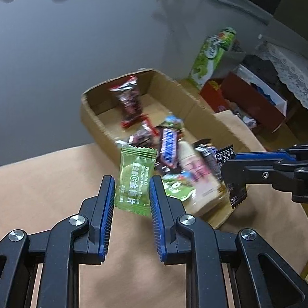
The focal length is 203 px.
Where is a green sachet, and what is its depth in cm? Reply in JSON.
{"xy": [136, 179], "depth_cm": 12.7}
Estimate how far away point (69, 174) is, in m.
0.269
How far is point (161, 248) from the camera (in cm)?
7.0
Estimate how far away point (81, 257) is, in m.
0.067
